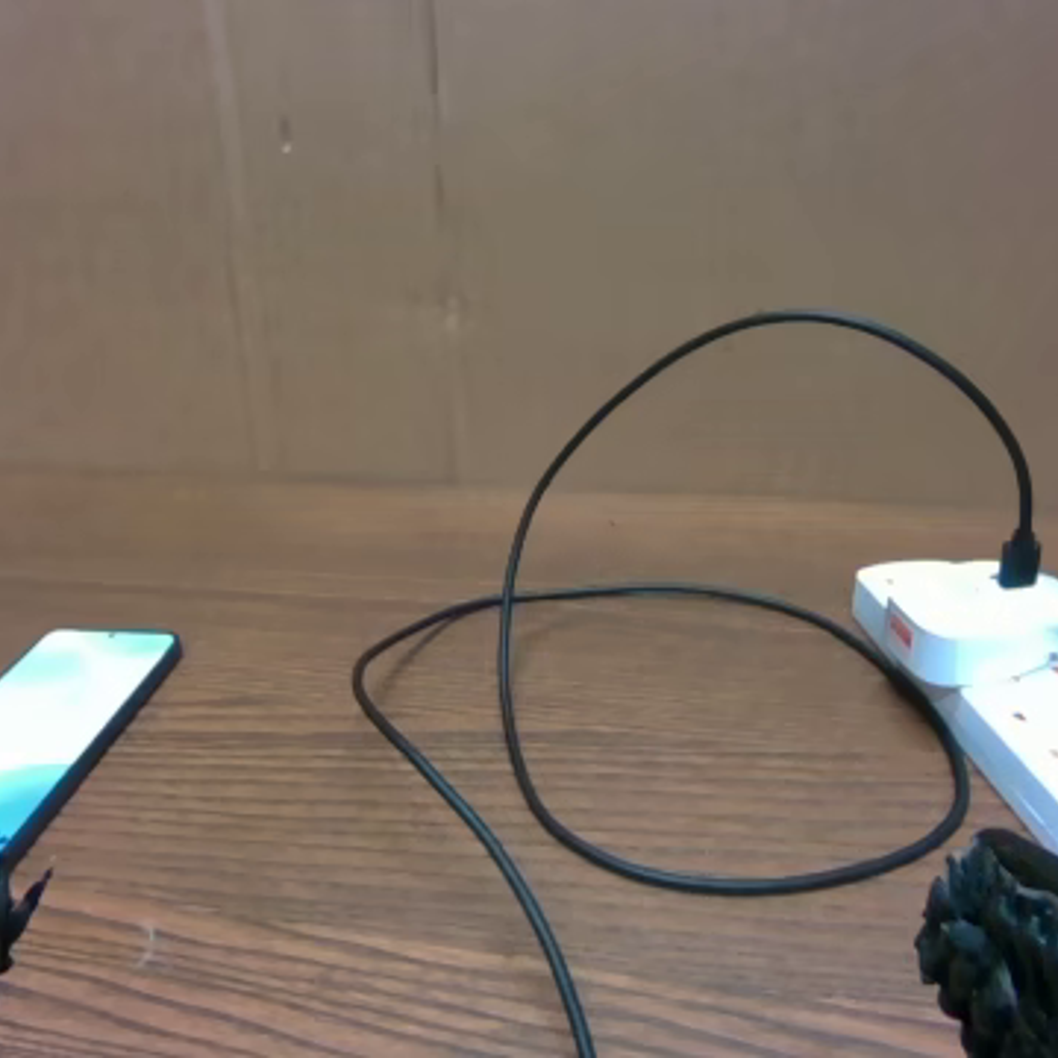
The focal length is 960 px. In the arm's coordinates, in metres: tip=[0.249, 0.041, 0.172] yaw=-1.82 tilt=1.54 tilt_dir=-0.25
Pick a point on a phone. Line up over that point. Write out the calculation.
Phone: at (16, 750)
Going straight down, the gripper lands: below the picture
Offset right in the picture ≈ -0.209 m
Offset up in the picture ≈ 0.247 m
Picture right, in the arm's axes = (cos(yaw), sin(yaw)) = (cos(-1.82), sin(-1.82)) = (-0.247, -0.969)
Picture up, in the arm's axes = (-sin(yaw), cos(yaw)) = (0.969, -0.247)
Move = offset right · picture right + offset up · picture up = -0.209 · (-0.247, -0.969) + 0.247 · (0.969, -0.247) = (0.291, 0.142) m
New position = tip + move = (0.249, 0.041) + (0.291, 0.142) = (0.540, 0.183) m
Length of the move = √(0.291² + 0.142²) = 0.324 m
Lined up already (within 0.02 m)? 0.324 ≥ 0.02, so no
